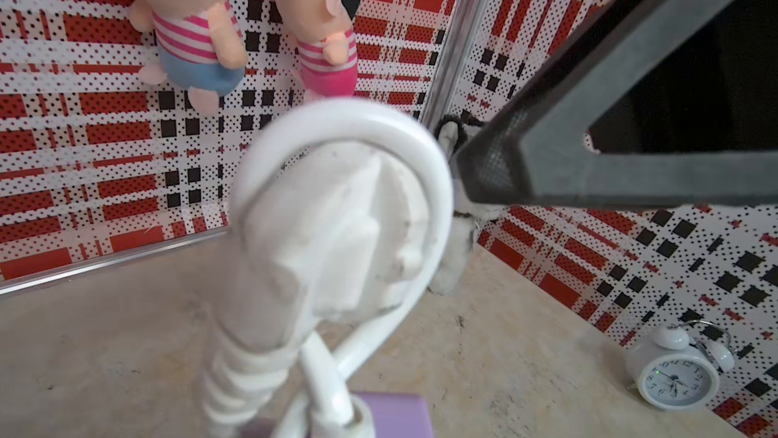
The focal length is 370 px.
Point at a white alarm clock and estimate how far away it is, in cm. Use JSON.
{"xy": [673, 365], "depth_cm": 45.5}
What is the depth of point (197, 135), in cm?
50.3
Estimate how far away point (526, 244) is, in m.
0.71
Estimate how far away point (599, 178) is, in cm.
8.3
